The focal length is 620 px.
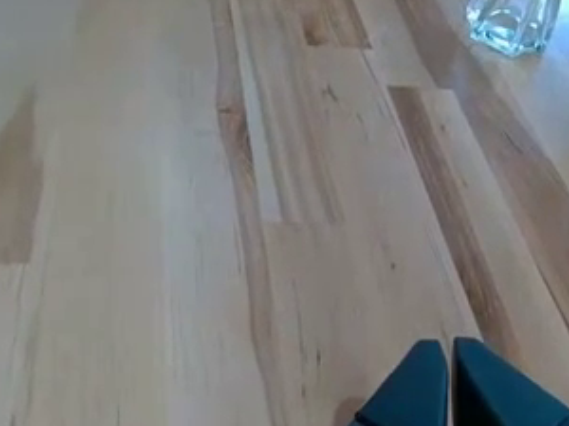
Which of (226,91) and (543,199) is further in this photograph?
(226,91)

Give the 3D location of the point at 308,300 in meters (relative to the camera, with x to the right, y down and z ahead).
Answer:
(0.011, 0.038, 0.264)

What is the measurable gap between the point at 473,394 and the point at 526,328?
0.679ft

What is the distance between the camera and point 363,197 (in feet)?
1.022

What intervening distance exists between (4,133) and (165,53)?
10.4 cm

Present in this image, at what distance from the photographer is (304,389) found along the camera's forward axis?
0.234 metres

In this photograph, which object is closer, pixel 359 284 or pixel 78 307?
pixel 78 307

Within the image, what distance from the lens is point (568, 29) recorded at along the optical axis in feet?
1.552

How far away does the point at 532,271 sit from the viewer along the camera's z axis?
288 mm

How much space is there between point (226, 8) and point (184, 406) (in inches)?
11.14

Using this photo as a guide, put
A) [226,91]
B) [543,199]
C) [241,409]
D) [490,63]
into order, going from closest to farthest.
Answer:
1. [241,409]
2. [543,199]
3. [226,91]
4. [490,63]

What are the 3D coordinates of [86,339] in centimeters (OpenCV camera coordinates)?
(-7.3, 4.8, 24.2)

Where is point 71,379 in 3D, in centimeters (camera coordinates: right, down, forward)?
(-7.5, 6.0, 23.0)

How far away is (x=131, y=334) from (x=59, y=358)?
2.6cm

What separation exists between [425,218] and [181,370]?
0.466 feet

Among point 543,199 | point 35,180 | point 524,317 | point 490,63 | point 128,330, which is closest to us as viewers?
point 128,330

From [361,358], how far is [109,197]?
0.446ft

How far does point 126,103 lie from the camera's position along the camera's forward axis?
0.343m

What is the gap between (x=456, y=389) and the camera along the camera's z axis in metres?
0.082

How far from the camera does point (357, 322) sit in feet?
0.845

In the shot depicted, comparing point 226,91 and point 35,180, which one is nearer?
point 35,180

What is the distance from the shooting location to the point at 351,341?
25.1 centimetres

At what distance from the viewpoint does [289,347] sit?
0.247 meters
